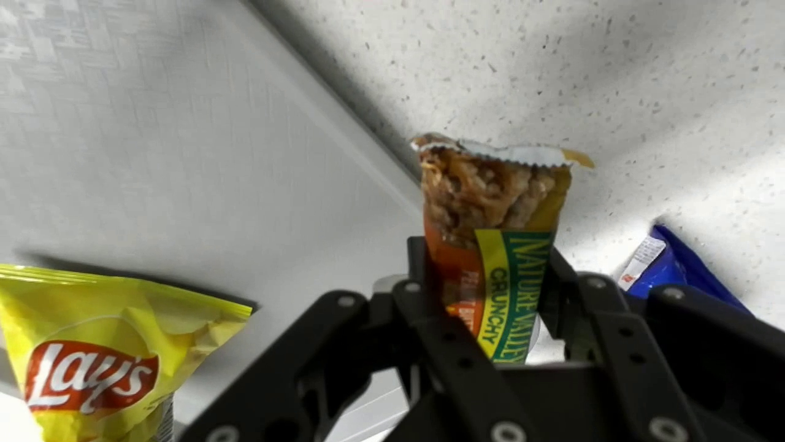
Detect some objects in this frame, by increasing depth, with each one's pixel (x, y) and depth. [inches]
- yellow chip bag: [97, 358]; 8.4 in
- blue snack package: [662, 258]; 10.1 in

